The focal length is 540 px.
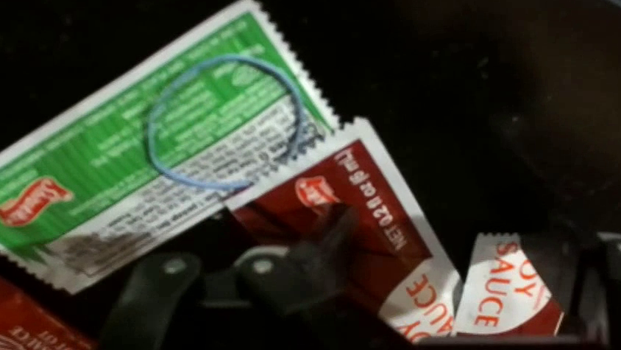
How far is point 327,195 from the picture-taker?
0.151m

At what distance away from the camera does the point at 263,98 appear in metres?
0.133

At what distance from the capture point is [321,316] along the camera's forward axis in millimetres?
94

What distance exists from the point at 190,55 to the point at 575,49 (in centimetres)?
9.7

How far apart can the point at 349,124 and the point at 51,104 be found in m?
0.071

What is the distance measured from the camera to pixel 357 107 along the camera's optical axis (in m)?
0.138

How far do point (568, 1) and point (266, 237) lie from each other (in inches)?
3.96

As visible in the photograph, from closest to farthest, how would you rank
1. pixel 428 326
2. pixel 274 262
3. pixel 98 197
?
1. pixel 274 262
2. pixel 98 197
3. pixel 428 326

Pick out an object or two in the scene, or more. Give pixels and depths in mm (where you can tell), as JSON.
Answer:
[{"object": "small flat green-and-white sachet", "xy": [115, 160], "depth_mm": 138}, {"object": "thin blue rubber-like ring", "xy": [151, 127]}]

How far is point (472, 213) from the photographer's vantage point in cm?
16.0

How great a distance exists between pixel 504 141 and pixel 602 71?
0.031 m

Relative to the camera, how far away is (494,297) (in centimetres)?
17.7

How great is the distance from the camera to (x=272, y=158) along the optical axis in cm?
14.2

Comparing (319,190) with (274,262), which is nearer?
(274,262)

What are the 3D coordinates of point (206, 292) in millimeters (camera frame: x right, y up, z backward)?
(-22, -25, -117)

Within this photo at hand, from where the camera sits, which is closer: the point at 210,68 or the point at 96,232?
the point at 210,68

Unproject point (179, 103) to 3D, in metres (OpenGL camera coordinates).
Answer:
(-0.032, 0.017, -0.132)

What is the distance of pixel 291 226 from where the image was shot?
0.457ft
